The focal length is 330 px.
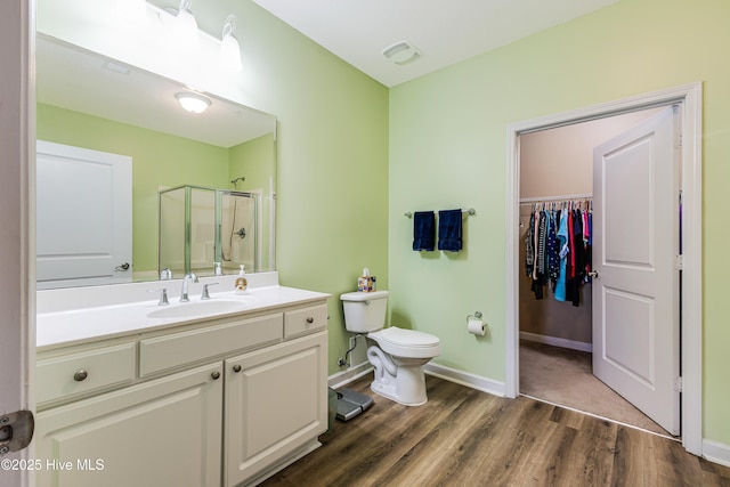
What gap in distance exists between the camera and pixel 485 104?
2.53 meters

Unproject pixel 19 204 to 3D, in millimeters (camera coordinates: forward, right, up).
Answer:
(454, -478, 54)

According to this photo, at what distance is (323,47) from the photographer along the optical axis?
2479mm

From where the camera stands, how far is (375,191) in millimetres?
2959

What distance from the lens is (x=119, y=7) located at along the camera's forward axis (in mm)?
1491

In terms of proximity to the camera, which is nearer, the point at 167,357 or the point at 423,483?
the point at 167,357

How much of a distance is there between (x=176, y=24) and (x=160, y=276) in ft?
4.17

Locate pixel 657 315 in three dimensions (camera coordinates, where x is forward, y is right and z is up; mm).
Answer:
(2000, 1783, -438)

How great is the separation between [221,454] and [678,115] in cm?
289

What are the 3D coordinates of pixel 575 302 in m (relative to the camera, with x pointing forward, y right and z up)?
(3.14, 2.01, -0.57)

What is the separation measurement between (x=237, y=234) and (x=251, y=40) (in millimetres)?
1203

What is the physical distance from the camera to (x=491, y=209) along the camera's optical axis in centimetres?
249

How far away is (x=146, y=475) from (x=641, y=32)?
10.7ft

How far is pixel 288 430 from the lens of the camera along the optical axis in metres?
1.60

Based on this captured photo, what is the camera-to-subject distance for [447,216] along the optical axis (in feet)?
8.66

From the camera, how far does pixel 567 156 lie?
347cm

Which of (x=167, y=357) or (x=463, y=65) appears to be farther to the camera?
(x=463, y=65)

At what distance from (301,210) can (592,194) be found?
2616 millimetres

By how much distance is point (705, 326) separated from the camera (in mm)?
1747

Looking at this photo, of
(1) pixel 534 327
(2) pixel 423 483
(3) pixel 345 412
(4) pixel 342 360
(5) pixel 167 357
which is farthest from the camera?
(1) pixel 534 327

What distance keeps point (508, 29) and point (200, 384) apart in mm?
2785

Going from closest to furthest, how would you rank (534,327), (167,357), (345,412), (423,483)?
(167,357) → (423,483) → (345,412) → (534,327)

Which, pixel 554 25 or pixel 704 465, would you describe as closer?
pixel 704 465
